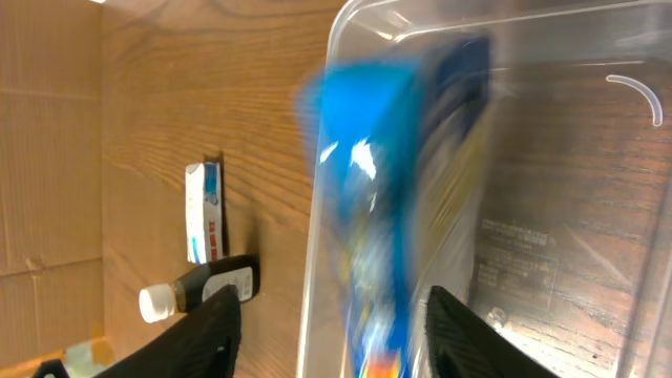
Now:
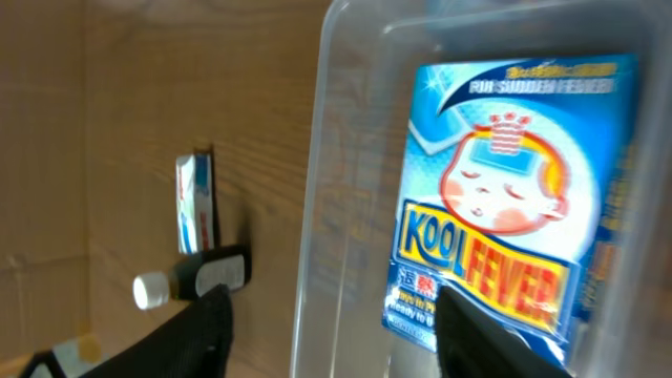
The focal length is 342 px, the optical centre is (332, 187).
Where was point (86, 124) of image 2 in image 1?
[101, 129]
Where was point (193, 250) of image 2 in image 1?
[202, 260]
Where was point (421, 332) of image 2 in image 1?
hidden
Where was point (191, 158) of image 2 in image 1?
[201, 165]
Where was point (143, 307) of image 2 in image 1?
[149, 320]
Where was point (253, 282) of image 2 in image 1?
[262, 294]
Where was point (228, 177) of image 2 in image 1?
[237, 186]
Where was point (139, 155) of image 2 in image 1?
[150, 161]
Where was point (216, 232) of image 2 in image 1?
[225, 241]
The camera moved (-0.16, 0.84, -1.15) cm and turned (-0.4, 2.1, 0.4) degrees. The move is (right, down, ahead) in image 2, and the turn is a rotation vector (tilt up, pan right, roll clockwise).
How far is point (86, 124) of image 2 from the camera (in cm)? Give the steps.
In image 1: (101, 129)
Lens distortion: small
Without the rotation = (101, 129) rotated by (0.4, -2.1, -0.4) degrees = (82, 127)
Parallax in x = 82 - 86 = -4 px, too small to triangulate
Depth by eye ~ 77.6 cm
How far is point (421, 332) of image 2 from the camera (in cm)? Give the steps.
In image 1: hidden, so can't triangulate
Depth by eye ~ 21.5 cm
